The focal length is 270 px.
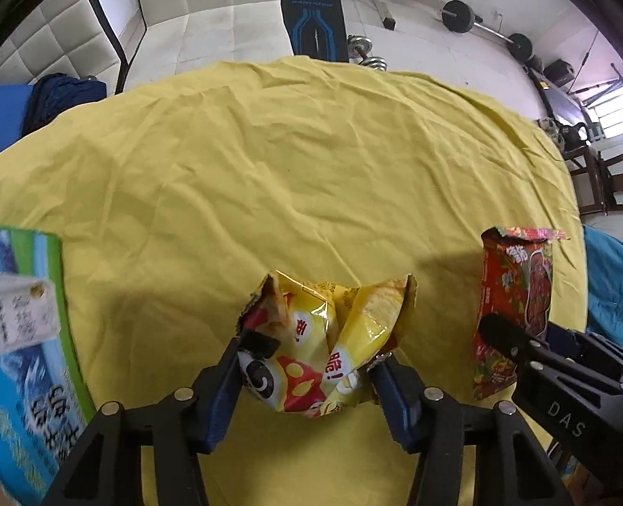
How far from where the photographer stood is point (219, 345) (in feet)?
0.428

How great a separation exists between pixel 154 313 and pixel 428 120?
0.219 metres

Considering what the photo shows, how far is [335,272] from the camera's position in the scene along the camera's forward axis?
0.474 feet

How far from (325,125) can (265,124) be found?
0.036 metres

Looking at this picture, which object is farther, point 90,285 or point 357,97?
point 357,97

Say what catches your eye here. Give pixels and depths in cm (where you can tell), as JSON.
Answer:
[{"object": "crumpled yellow chip bag", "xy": [322, 338], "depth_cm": 8.3}, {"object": "wrinkled yellow cloth", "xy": [288, 175], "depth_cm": 14.3}, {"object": "red bag", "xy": [516, 291]}]

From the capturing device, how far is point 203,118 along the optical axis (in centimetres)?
13.4

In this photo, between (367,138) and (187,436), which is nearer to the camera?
(187,436)

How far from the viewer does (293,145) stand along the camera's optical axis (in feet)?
0.473

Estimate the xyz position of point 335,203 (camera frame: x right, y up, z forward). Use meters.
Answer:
(0.014, 0.028, 0.147)

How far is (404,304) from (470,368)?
10.2 cm

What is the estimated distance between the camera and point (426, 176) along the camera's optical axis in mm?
157

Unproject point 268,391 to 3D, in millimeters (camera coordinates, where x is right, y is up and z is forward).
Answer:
(-15, -47, 81)

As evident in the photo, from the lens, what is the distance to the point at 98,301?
0.120 meters

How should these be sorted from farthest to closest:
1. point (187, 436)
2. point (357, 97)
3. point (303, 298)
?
point (357, 97) → point (303, 298) → point (187, 436)

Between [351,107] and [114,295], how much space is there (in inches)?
7.40

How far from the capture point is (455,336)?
144mm

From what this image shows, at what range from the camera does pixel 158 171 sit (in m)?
0.129
